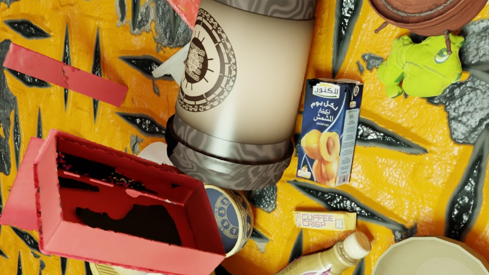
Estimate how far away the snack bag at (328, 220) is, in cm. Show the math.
Edges: (294, 220), (356, 221)
Physical span ~ 8.3 cm
Span in pixels = sqrt((356 - 294)**2 + (221 - 220)**2) = 62 px
Focal length ~ 550 px
Distance from the camera = focal length * physical span / span in pixels = 550 * 8.3 / 62 = 73.6 cm
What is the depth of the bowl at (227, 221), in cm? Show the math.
Edges: (210, 184), (232, 255)
Physical span ~ 11.3 cm
Span in pixels = sqrt((232 - 210)**2 + (255 - 184)**2) = 74 px
Distance from the camera = focal length * physical span / span in pixels = 550 * 11.3 / 74 = 84.0 cm
